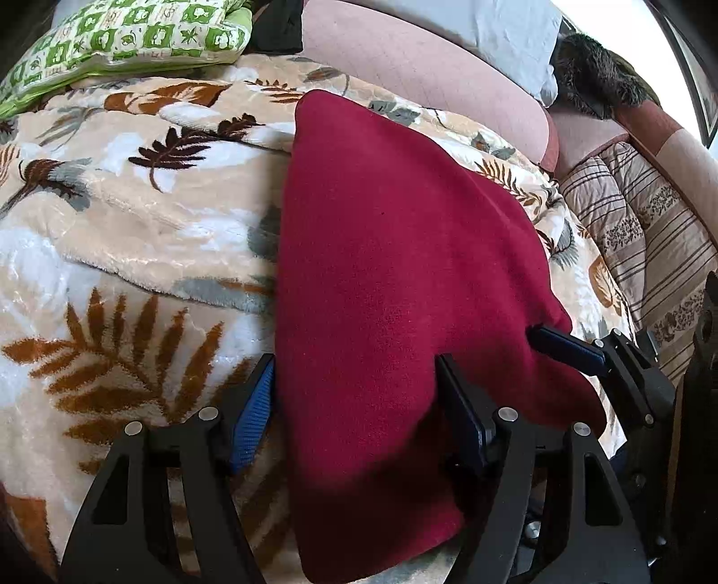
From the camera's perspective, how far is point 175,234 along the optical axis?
12.5 centimetres

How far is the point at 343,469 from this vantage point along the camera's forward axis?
7.7 centimetres

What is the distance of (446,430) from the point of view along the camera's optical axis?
0.093 meters

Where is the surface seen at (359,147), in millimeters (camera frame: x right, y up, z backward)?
(2, 80, -135)

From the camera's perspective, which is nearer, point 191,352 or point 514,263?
point 191,352

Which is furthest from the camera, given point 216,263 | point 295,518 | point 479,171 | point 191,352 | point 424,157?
point 479,171

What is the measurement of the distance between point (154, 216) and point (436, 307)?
0.527 feet

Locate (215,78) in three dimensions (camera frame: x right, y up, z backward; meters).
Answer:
(-0.216, 0.333, -0.288)

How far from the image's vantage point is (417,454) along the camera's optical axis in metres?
0.083

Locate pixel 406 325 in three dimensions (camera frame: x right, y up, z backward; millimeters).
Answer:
(18, -11, -99)

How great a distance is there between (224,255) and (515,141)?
2.108 feet

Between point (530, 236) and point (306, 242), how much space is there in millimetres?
157

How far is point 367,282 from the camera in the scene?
0.335 ft

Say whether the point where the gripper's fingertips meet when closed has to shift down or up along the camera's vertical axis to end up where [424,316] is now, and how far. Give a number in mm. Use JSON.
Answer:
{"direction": "up", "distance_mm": 26}

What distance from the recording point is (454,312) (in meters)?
0.120

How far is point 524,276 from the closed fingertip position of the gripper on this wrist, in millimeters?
112

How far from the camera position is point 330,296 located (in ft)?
0.330

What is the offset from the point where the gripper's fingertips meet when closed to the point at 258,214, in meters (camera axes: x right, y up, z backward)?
(-0.061, 0.085, -0.031)

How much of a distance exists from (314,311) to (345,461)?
0.053 m

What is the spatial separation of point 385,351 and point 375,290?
0.023 meters

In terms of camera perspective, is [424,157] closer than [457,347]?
No

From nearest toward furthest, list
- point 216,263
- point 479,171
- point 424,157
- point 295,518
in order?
point 295,518
point 216,263
point 424,157
point 479,171

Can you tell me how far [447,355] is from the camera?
103mm

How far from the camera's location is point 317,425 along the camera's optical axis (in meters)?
0.084

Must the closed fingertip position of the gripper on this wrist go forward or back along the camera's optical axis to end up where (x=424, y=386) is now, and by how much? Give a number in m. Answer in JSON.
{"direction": "back", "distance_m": 0.037}

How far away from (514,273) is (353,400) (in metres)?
0.121

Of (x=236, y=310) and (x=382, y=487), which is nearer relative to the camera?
(x=382, y=487)
